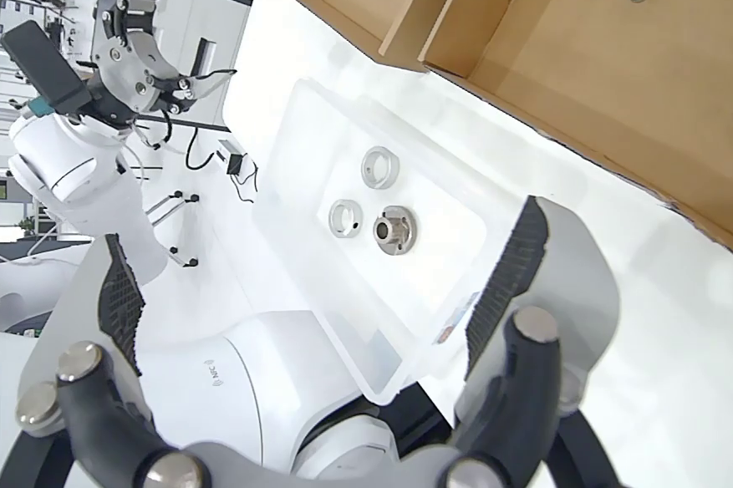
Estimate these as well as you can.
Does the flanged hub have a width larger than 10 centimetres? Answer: no
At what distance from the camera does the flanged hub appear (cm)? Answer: 43.1
